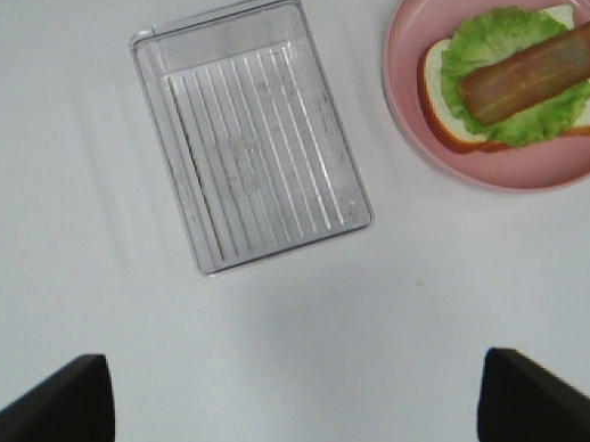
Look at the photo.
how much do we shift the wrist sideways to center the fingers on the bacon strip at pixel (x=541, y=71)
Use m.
right 0.196 m
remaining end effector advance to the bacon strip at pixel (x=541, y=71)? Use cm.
about 35.4 cm
